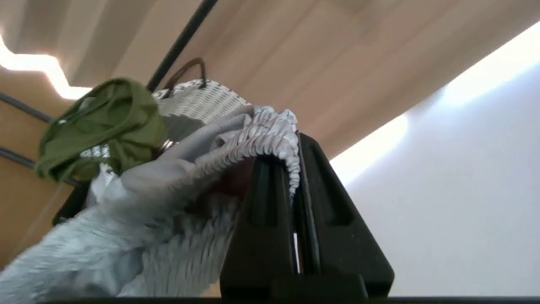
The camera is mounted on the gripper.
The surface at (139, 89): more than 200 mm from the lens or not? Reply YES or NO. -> YES
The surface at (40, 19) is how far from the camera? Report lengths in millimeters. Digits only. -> 755
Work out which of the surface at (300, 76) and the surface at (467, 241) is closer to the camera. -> surface at (467, 241)
